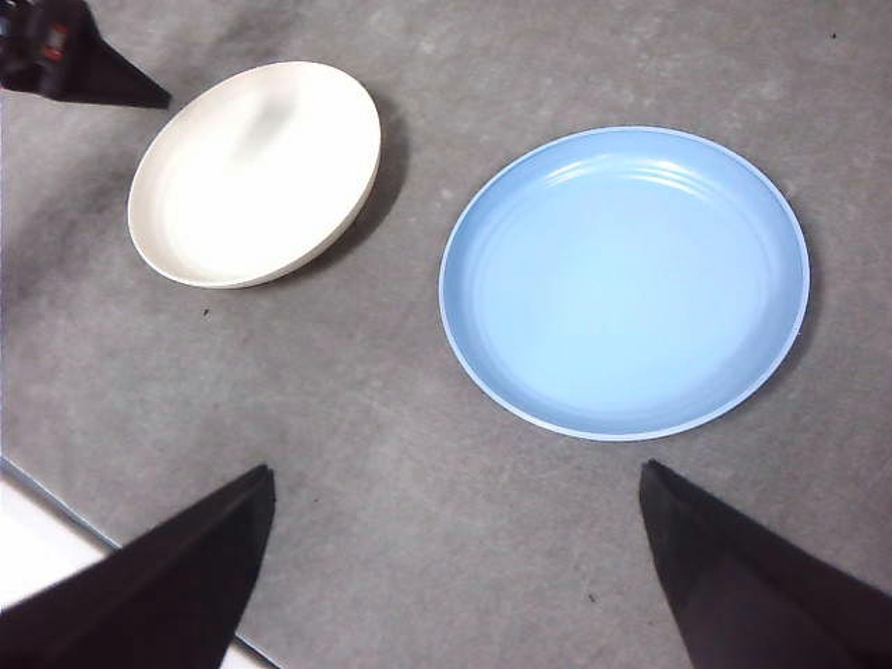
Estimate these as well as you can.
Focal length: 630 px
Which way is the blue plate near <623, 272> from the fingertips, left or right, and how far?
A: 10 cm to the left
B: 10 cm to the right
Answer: B
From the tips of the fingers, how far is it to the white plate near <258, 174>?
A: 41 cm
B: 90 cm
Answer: A
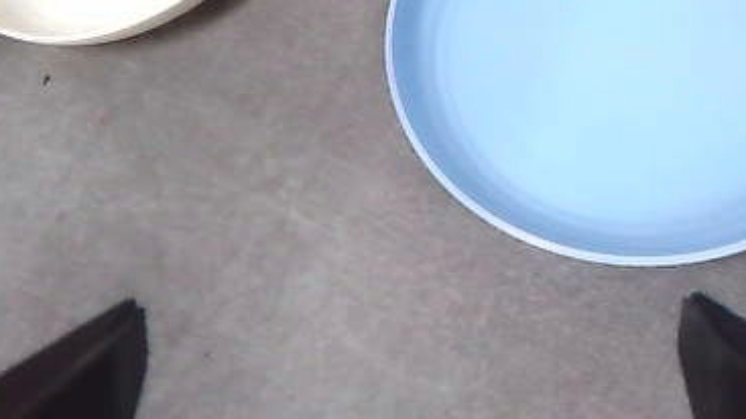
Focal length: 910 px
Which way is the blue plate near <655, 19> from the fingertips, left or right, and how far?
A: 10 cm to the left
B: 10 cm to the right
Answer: B
